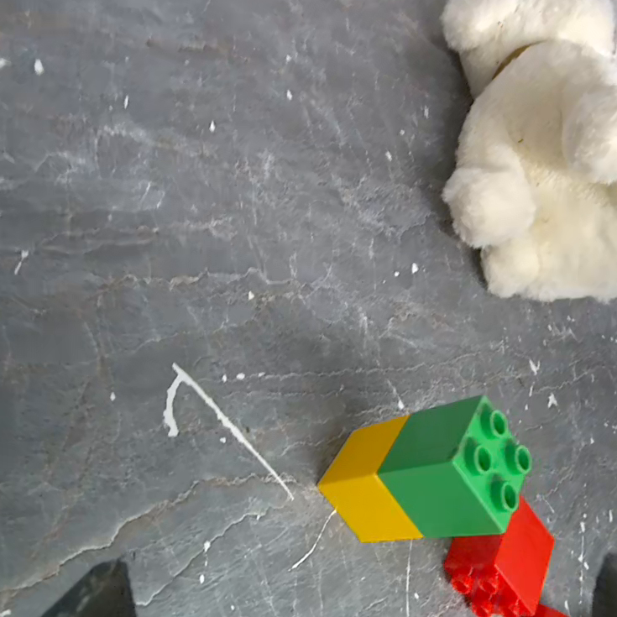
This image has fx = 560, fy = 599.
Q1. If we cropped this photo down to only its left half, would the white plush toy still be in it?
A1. No

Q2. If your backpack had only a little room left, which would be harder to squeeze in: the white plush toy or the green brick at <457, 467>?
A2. The white plush toy

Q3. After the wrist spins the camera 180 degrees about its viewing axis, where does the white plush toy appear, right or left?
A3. Left

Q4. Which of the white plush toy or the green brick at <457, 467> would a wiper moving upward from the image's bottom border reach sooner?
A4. The green brick

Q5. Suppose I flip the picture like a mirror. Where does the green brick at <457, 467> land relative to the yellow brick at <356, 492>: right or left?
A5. Left

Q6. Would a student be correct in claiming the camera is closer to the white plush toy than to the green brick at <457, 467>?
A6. No

